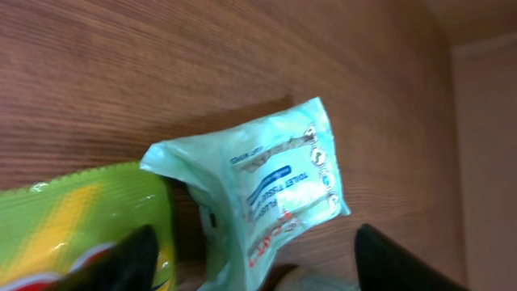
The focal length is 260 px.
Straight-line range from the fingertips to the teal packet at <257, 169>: 0.04 meters.
